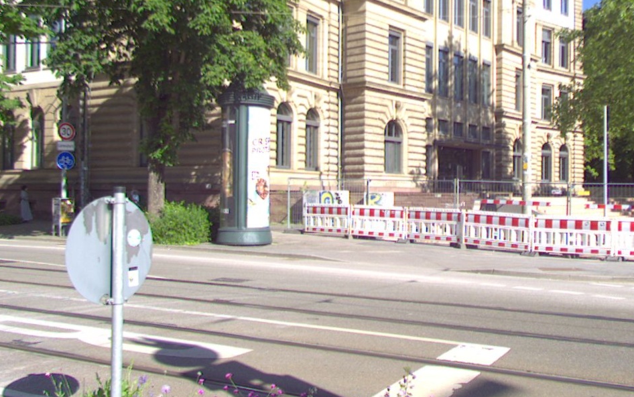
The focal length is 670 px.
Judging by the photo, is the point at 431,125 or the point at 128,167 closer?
the point at 128,167

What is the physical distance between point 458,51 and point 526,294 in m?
33.2

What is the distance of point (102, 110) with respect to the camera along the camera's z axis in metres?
30.4

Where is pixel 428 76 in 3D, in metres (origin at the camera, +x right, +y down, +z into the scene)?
(6.71, -7.09, 39.52)

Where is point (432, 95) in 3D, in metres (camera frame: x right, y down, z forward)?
(6.93, -5.96, 39.31)

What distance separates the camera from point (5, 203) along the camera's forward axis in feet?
113

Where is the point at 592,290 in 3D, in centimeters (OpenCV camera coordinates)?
(461, 149, 1095)

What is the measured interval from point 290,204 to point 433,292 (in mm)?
18799

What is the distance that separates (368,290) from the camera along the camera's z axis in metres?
10.7

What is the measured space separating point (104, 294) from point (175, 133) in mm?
10966

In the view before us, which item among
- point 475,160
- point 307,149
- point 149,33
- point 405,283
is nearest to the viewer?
point 405,283

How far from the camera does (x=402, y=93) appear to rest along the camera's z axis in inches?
1398

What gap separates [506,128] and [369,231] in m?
22.0

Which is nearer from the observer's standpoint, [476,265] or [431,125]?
[476,265]

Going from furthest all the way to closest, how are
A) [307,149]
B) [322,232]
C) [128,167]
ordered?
[307,149]
[128,167]
[322,232]

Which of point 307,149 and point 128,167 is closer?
point 128,167

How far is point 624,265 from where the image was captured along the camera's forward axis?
596 inches

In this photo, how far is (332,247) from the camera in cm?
2022

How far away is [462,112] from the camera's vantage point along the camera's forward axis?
41941 millimetres

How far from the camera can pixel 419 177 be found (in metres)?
37.3

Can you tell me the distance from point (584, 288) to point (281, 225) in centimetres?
1879

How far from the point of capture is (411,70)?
120 ft

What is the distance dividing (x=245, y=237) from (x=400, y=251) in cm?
447
